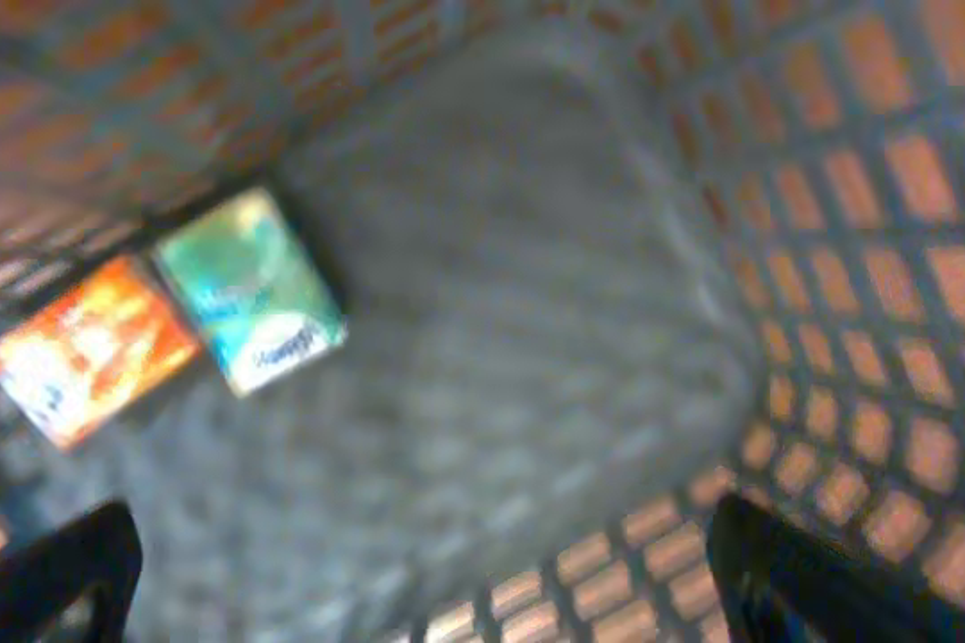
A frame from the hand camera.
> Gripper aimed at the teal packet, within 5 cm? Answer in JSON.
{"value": false}
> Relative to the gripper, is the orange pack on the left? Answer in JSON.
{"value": true}
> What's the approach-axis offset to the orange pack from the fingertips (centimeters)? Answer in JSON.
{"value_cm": 14.6}
